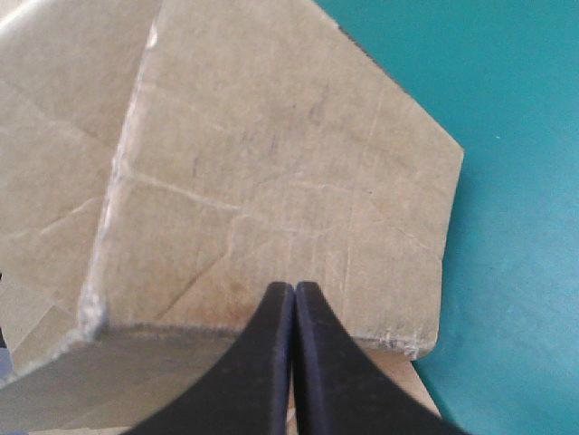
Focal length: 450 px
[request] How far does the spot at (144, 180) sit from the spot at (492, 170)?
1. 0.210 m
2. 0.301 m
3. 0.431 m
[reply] 1
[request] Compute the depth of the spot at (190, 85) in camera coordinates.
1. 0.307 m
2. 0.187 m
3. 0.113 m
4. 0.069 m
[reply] 3
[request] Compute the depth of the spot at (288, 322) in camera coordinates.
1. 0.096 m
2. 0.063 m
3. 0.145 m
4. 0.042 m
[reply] 1
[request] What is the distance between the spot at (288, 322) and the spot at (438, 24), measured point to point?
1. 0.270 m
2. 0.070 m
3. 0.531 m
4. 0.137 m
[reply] 1
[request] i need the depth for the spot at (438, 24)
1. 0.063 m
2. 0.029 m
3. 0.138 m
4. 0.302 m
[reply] 4
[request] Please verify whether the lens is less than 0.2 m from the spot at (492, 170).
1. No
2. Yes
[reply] 1
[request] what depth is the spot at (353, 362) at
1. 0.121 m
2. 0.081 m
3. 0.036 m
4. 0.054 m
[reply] 2
